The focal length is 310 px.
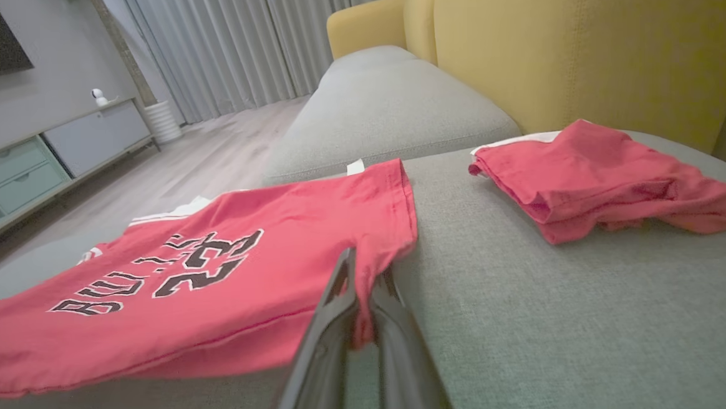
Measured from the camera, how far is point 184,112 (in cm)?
371.9

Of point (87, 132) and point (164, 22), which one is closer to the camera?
point (87, 132)

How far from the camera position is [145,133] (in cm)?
264.9

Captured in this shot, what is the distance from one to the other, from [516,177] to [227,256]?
0.847ft

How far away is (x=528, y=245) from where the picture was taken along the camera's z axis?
9.16 inches

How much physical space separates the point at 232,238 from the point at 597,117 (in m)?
0.576

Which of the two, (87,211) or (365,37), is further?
(365,37)

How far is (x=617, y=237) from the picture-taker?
0.222 meters

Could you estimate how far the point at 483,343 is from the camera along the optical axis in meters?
0.175

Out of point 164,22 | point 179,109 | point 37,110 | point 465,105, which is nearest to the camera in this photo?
point 465,105

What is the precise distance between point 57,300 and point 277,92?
144.96 inches

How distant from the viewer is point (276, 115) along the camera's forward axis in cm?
297.2

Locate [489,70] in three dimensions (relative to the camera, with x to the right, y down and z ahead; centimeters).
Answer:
(31.0, -32.5, 77.7)

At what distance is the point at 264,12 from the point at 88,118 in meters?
1.957

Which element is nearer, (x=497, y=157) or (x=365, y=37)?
(x=497, y=157)

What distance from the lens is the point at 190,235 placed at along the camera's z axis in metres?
0.346

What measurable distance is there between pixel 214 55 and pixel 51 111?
67.81 inches

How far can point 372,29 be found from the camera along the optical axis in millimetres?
2480

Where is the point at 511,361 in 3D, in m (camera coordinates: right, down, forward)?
(0.083, 0.088, 0.164)

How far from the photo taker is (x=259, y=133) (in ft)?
8.158

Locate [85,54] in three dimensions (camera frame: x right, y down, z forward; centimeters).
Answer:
(-229.0, -123.9, 251.9)

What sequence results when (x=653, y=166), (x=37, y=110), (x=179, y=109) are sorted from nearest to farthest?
(x=653, y=166)
(x=37, y=110)
(x=179, y=109)

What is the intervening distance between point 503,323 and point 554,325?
2.8 cm
